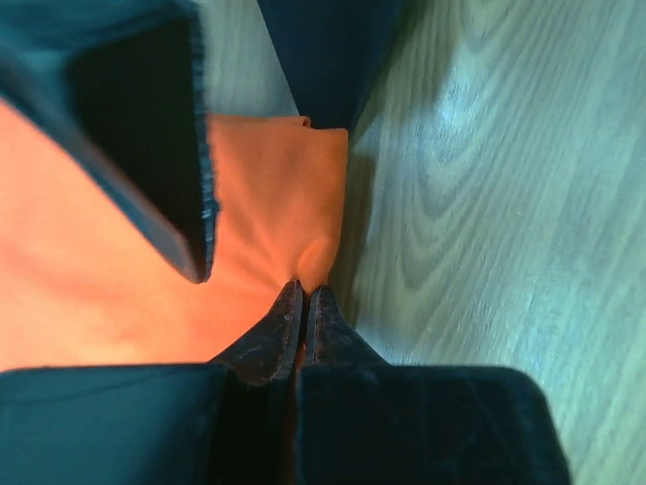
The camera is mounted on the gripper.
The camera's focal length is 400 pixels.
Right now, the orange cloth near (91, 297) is 12 cm from the gripper tips.
